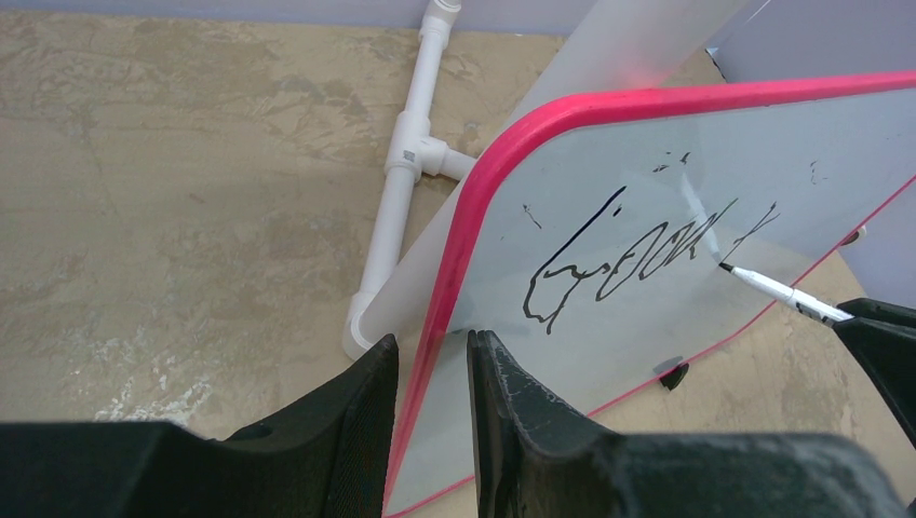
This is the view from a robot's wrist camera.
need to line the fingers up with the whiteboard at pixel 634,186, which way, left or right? It's right for the whiteboard at pixel 634,186.
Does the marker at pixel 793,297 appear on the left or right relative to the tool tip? Looks like right.
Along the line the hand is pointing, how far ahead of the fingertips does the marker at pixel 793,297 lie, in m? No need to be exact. Around 0.06 m to go.
